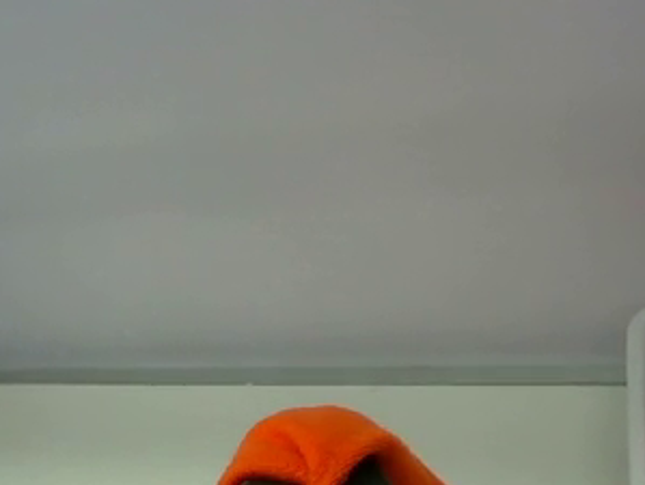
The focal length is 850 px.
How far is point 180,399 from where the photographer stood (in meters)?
0.92

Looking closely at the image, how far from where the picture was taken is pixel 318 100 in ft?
2.27

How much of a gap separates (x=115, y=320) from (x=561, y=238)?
48.3cm

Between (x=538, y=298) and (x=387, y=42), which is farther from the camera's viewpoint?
(x=538, y=298)

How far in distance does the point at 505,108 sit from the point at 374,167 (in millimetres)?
121

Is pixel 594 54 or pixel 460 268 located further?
pixel 460 268

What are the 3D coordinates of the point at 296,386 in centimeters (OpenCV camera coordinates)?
(-2.7, 15.4, 89.4)

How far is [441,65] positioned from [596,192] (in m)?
0.17

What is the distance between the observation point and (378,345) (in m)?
0.88

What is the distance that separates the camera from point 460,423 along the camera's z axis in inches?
31.65

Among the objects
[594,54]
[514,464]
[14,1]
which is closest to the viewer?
[594,54]

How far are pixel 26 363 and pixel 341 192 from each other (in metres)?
0.50

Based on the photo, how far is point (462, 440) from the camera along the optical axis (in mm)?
788

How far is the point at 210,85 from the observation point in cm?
69.8

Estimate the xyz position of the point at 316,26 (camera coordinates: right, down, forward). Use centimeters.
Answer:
(-0.5, -15.8, 64.6)

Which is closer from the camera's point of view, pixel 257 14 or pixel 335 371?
pixel 257 14

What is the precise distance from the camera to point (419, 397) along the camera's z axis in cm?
83.9

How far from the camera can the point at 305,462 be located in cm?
11.4

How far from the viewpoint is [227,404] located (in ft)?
2.93

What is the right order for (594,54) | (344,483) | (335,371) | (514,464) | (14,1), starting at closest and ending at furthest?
(344,483)
(594,54)
(14,1)
(514,464)
(335,371)

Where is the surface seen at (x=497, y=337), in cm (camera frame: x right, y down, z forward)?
(17.2, 9.4, 83.5)

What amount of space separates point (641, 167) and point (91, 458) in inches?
23.92

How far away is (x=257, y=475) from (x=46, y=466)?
85.3 centimetres
